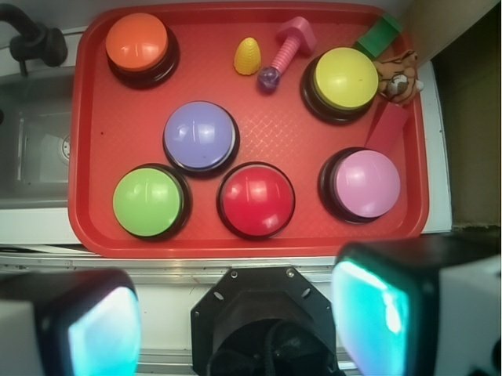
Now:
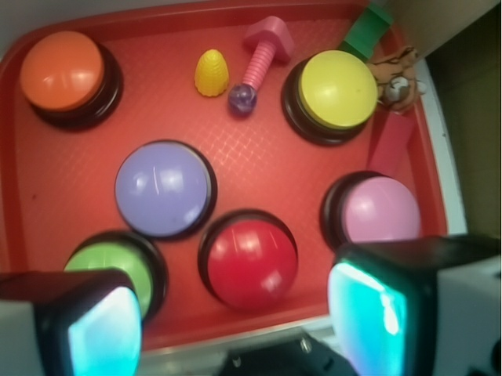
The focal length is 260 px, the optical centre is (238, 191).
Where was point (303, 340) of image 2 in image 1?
[289, 268]
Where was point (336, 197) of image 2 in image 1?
[332, 164]
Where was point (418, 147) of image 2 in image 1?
[412, 136]
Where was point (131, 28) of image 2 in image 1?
[191, 16]
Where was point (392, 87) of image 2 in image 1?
[393, 82]
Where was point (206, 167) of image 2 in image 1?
[234, 126]
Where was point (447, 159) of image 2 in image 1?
[440, 151]
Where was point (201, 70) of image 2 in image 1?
[240, 53]
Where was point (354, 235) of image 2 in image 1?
[343, 196]
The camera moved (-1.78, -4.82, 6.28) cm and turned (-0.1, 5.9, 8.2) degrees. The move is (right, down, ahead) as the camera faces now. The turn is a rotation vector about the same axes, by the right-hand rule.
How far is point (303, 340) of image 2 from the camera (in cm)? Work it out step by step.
In image 1: (289, 268)
Lens distortion: small
Corrected for the turn = (289, 268) rotated by (0.1, -5.9, -8.2) degrees = (272, 260)
Disparity in y = 260 - 340 = -80 px
Pixels from centre = 260 - 191 = 69 px
Depth = (focal length · move down - pixels from centre · move ahead) / disparity = (260 · (-4.82) - 69 · 6.28) / (-80) = (-1253.2 - 433.32) / (-80) = -1686.52 / (-80) = 21.1 cm
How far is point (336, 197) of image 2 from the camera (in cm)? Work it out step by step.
In image 1: (332, 164)
Lens distortion: small
Corrected for the turn = (332, 164) rotated by (0.1, -5.9, -8.2) degrees = (298, 153)
Disparity in y = 153 - 197 = -44 px
Pixels from centre = 153 - 191 = -38 px
Depth = (focal length · move down - pixels from centre · move ahead) / disparity = (260 · (-4.82) - (-38) · 6.28) / (-44) = (-1253.2 - (-238.64)) / (-44) = -1014.56 / (-44) = 23.1 cm
